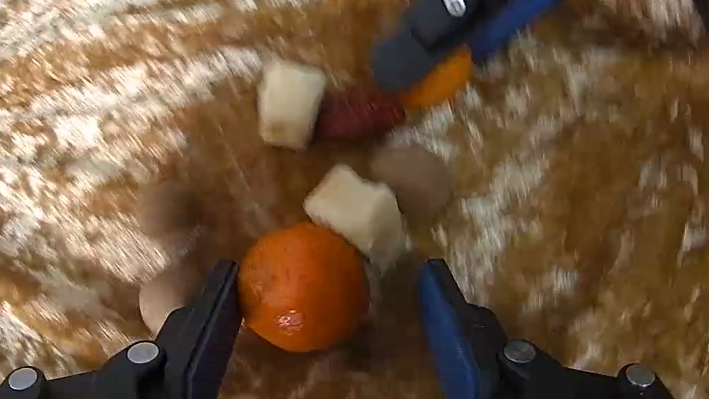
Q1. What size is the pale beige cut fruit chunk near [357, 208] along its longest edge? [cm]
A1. 2.9

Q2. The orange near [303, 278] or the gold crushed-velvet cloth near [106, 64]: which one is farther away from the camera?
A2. gold crushed-velvet cloth

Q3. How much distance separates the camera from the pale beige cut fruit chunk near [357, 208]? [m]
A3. 0.113

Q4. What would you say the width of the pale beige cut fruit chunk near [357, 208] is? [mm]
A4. 18

